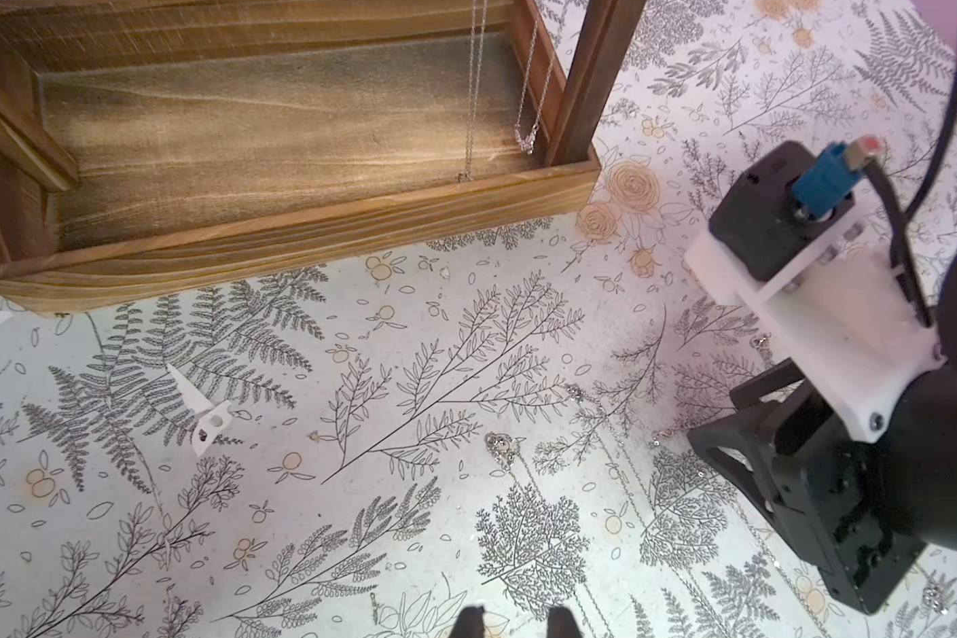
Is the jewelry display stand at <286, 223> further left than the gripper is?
yes
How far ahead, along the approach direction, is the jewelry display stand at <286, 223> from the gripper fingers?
about 0.168 m
